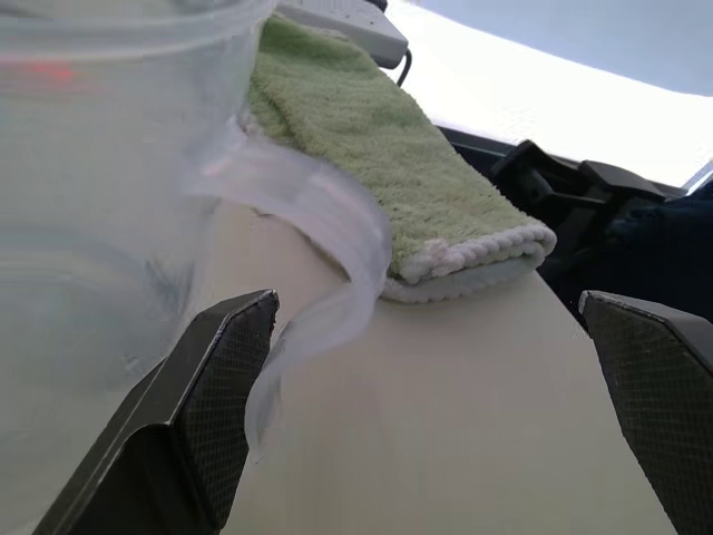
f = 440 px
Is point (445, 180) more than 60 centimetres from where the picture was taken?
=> no
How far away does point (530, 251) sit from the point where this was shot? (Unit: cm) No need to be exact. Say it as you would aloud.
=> twenty-three centimetres
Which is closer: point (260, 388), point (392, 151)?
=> point (260, 388)
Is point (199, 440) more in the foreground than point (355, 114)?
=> yes
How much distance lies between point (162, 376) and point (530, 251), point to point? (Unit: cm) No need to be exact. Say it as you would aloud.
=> twenty-one centimetres
